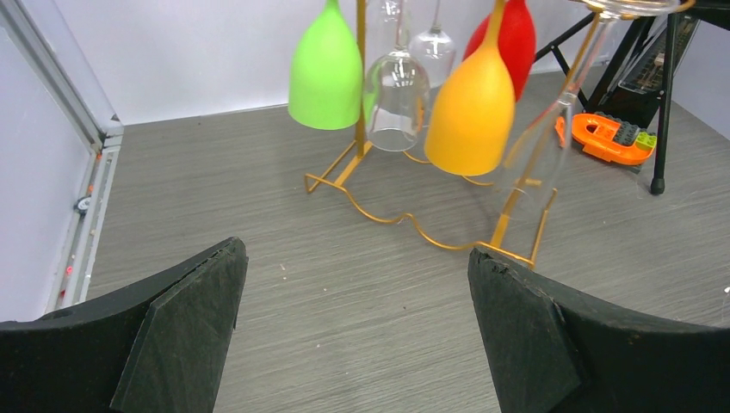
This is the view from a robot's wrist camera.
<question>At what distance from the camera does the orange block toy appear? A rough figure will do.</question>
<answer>about 657 mm</answer>
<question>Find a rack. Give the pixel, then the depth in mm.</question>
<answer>361,103, 421 mm</answer>
